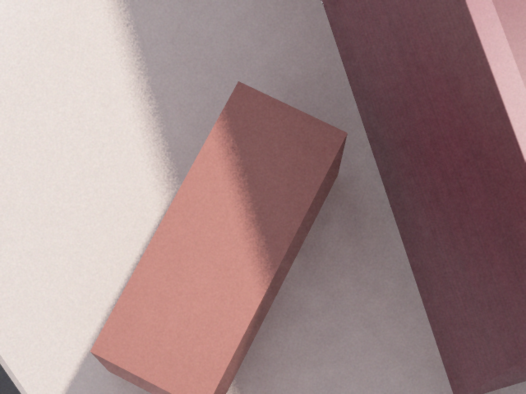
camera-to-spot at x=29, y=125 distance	44.4 cm
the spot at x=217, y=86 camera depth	44.9 cm
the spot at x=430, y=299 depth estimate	41.1 cm
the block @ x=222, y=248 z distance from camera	38.1 cm
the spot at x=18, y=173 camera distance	43.9 cm
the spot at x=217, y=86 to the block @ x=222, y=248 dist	9.1 cm
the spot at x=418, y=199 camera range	38.4 cm
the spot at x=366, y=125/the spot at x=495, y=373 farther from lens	the spot at x=366, y=125
